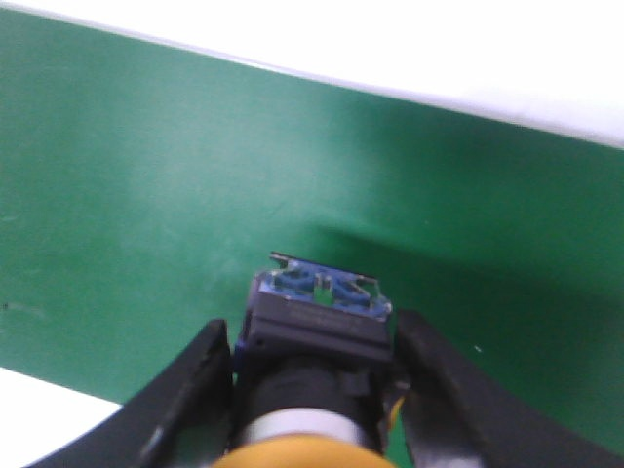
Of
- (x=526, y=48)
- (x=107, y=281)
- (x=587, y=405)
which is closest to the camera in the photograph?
(x=526, y=48)

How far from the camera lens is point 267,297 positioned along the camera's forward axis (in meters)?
0.107

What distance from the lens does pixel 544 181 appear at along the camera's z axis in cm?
15.5

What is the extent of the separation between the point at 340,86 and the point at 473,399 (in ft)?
0.363

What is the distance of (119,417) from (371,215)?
0.363 feet

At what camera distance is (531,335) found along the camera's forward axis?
16.8 cm

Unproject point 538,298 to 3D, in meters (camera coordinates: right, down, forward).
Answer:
(0.078, 0.026, 0.164)

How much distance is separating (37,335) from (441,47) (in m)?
0.193

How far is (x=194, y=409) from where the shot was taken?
7.5 cm

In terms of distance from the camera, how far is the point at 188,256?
0.598 ft

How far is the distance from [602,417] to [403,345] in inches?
4.63

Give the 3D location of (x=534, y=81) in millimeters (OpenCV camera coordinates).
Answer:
(70, -44, 151)

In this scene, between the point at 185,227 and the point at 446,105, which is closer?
the point at 446,105

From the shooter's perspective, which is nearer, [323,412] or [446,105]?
[323,412]

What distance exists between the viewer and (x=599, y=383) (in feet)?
0.553

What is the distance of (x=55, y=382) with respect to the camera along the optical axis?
8.15 inches

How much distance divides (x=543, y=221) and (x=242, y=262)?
0.105 metres

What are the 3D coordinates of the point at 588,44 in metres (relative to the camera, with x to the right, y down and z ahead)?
(0.085, -0.054, 0.147)

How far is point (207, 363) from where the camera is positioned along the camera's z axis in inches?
3.57

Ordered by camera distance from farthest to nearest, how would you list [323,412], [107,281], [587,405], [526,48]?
[107,281] > [587,405] > [526,48] > [323,412]

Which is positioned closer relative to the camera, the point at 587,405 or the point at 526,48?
the point at 526,48

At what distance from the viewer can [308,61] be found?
16.0 cm

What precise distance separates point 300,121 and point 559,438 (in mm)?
122
